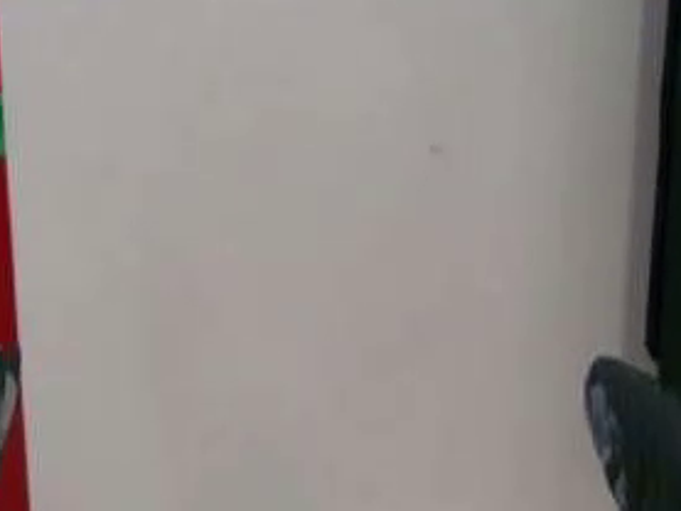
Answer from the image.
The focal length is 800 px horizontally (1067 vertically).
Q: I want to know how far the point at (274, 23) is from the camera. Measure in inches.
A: 19.9 inches
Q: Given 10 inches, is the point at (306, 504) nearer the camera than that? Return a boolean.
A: False
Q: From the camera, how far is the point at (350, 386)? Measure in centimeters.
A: 53.3 centimeters
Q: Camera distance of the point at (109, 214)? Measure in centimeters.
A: 51.7 centimeters
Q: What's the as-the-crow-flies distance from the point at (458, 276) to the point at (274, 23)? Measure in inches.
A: 6.5 inches
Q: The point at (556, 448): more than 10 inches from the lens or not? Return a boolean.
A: True
